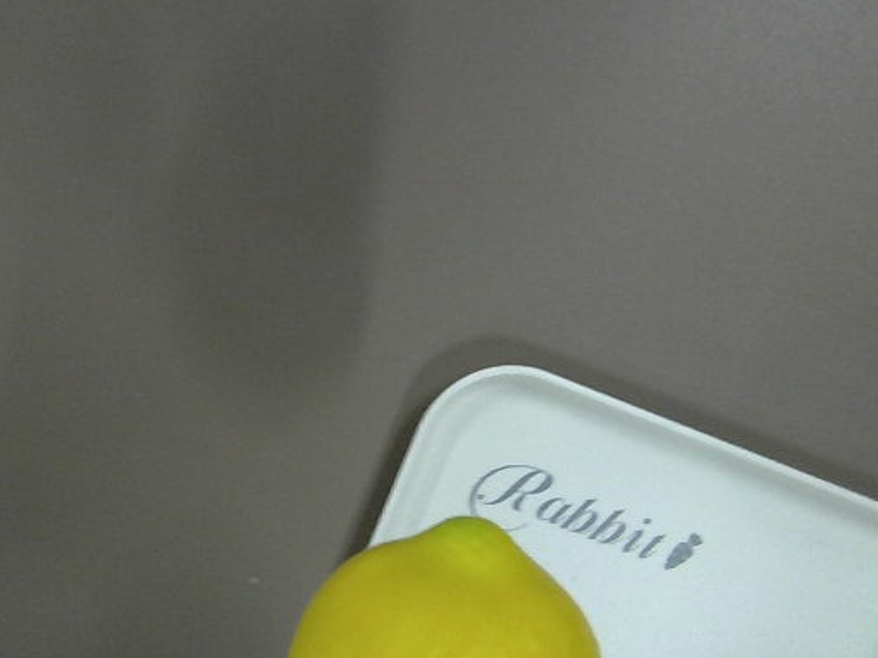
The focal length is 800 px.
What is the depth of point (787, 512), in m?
0.30
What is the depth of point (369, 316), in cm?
29.6
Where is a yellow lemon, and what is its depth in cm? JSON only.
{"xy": [439, 633], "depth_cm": 13.6}
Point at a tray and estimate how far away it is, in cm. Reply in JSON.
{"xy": [760, 600], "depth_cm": 30.6}
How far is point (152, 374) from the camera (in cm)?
29.9
